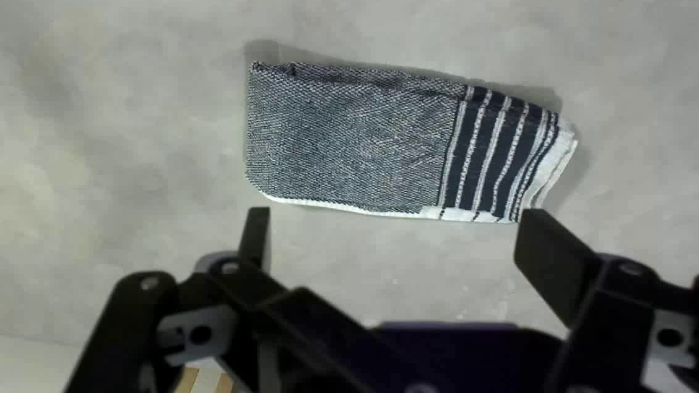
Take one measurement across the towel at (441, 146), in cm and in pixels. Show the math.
True size: about 33.6 cm
Edges: (246, 131), (569, 157)
Apparent size = sqrt((569 - 246)^2 + (157 - 131)^2) = 324 px
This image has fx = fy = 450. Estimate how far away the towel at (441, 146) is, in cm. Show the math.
Distance from the camera = focal length * true size / apparent size = 450 * 33.6 / 324 = 46.7 cm
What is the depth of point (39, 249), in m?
0.675
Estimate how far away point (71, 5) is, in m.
0.487
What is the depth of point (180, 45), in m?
0.496
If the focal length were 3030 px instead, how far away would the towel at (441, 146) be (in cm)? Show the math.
Distance from the camera = focal length * true size / apparent size = 3030 * 33.6 / 324 = 314.2 cm
